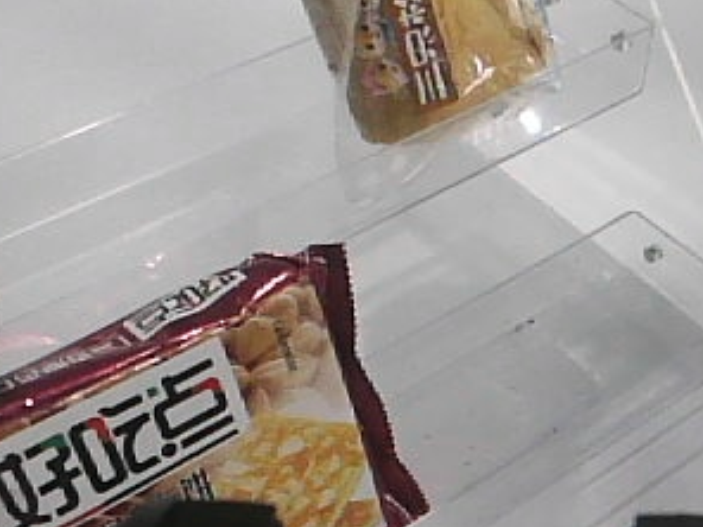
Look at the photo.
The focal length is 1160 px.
[request] What depth would a depth sensor at the camera report for the spot at pixel (528,233)?
(A) 10.3 in (B) 4.8 in (C) 47.7 in (D) 22.2 in
[reply] (D) 22.2 in
[request] Range to the spot at pixel (428,426)?
(A) 18.9 in (B) 12.5 in
[reply] (A) 18.9 in
[request] Which sits in front relative to the camera, the spot at pixel (480,506) or the spot at pixel (222,518)?
(A) the spot at pixel (222,518) (B) the spot at pixel (480,506)
[reply] (A) the spot at pixel (222,518)
[request] Tell me the distance from the viewpoint to the spot at pixel (32,262).
(A) 46.5 in (B) 96.4 in (C) 22.4 in
[reply] (C) 22.4 in
[request] How far apart are the spot at pixel (528,233) and the spot at pixel (3,516) in real space, point to point?
(A) 24.3 in (B) 12.1 in
[reply] (B) 12.1 in
[request] Looking at this photo, is the spot at pixel (3,516) or the spot at pixel (495,43) farther from where the picture was taken?
(A) the spot at pixel (3,516) (B) the spot at pixel (495,43)
[reply] (B) the spot at pixel (495,43)
[request] The spot at pixel (480,506) is how far from the spot at pixel (32,262)?
(A) 9.9 in (B) 17.0 in
[reply] (A) 9.9 in
